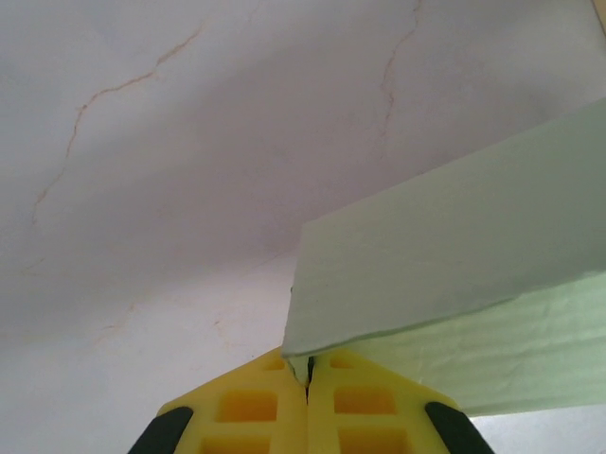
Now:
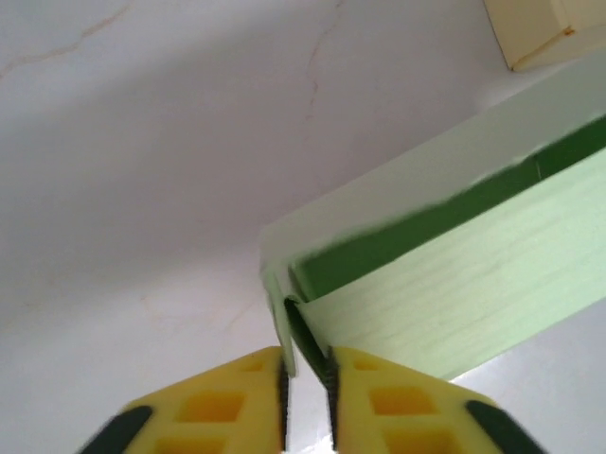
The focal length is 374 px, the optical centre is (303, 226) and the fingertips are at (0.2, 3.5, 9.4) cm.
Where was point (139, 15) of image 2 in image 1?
[210, 35]
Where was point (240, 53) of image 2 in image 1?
[310, 65]
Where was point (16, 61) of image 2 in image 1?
[99, 92]
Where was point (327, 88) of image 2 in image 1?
[403, 99]
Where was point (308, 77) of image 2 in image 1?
[383, 89]
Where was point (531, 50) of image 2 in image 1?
out of view
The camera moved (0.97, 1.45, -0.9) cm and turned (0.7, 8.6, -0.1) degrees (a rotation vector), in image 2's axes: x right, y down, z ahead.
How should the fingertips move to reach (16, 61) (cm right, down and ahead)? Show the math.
Match in image 1: (99, 92)
Lens distortion: small
With the camera's turn undone = (99, 92) rotated by (-0.7, -8.6, 0.1) degrees = (20, 83)
Disparity in y = 83 − 61 = 22 px
Pixels from centre = 83 − 226 = -143 px
Depth = (focal length × move down − pixels from centre × move ahead) / disparity = (374 × 1.45 − (-143) × (-0.9)) / 22 = (542.3 − 128.7) / 22 = 413.6 / 22 = 18.8 cm
Right of the camera ≈ -14.6 cm
Down from the camera ≈ -8.4 cm
Offset = (right, down, depth) − fingertips = (-14.6, -8.4, 18.8) − (0.2, 3.5, 9.4) = (-14.8, -11.9, 9.4) cm
Would the fingertips close on that exact spot? no
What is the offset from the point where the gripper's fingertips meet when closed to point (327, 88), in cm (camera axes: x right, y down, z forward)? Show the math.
Match in image 1: (403, 99)
Lens distortion: small
With the camera's turn undone = (403, 99) rotated by (-0.7, -8.6, 0.1) degrees = (345, 108)
Disparity in y = 108 − 88 = 20 px
Pixels from centre = 108 − 226 = -118 px
Depth = (focal length × move down − pixels from centre × move ahead) / disparity = (374 × 1.45 − (-118) × (-0.9)) / 20 = (542.3 − 106.2) / 20 = 436.1 / 20 = 21.8 cm
Right of the camera = (x − centre x) × depth / focal length = (327 − 303) × 21.8 / 374 = 1.4 cm
Down from the camera = (y − centre y) × depth / focal length = (88 − 226) × 21.8 / 374 = -8.0 cm
Offset = (right, down, depth) − fingertips = (1.4, -8.0, 21.8) − (0.2, 3.5, 9.4) = (1.2, -11.5, 12.4) cm
Would the fingertips close on that exact spot? no
